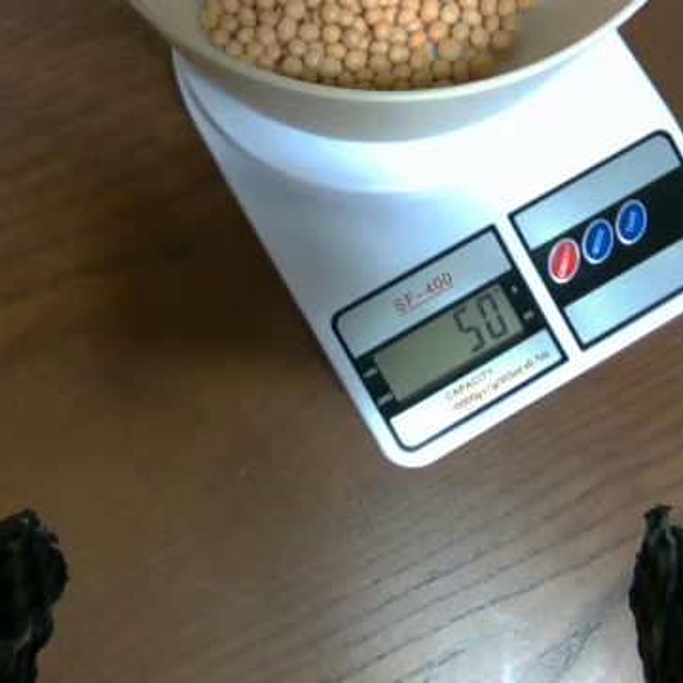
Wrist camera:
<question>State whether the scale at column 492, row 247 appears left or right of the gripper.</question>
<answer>right</answer>
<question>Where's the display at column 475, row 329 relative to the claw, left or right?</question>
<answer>right</answer>
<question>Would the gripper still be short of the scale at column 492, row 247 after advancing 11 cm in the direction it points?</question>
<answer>yes</answer>
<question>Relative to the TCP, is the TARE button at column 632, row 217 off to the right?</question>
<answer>yes</answer>
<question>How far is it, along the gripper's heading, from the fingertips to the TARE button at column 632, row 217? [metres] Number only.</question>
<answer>0.146</answer>
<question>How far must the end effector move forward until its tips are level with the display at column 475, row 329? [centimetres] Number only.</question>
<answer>12.4</answer>
